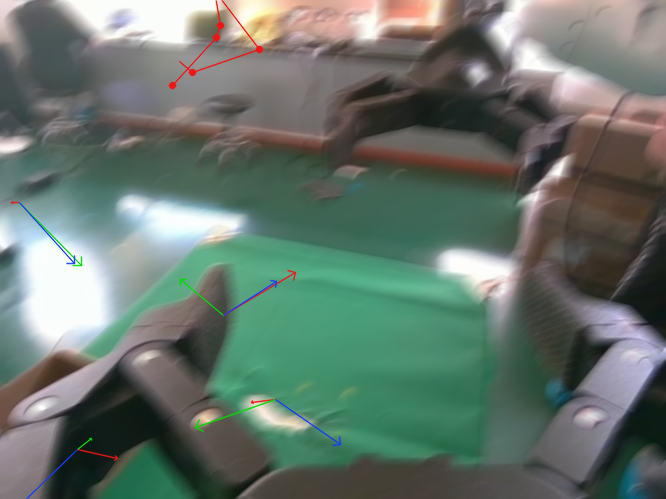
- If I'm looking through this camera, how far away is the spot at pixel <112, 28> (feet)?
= 11.6
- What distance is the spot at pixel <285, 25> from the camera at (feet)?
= 9.9
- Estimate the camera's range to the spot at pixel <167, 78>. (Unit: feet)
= 11.7
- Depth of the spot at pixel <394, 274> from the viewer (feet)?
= 2.8
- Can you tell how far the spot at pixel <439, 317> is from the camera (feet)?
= 2.5
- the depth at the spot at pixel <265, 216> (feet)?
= 8.6
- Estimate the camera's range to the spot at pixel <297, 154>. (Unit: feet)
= 11.1
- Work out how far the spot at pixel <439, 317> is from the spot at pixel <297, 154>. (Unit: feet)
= 9.1
